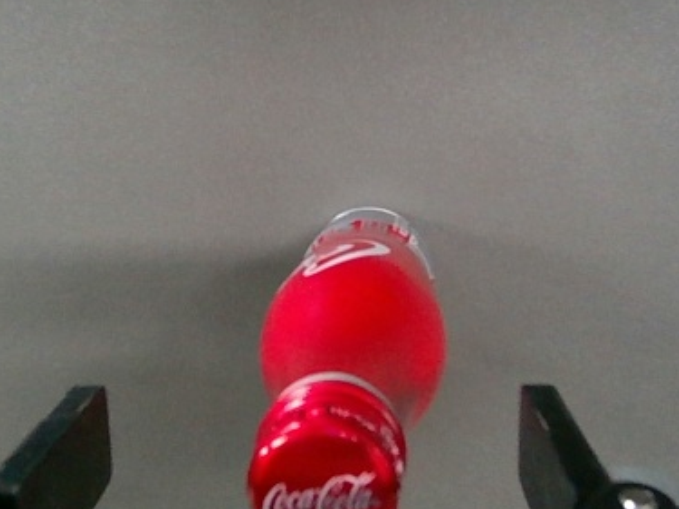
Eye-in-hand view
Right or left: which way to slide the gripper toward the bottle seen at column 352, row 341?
right
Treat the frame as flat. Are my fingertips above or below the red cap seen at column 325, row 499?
above
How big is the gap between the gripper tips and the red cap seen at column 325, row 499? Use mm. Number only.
36
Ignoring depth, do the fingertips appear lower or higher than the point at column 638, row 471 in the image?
higher
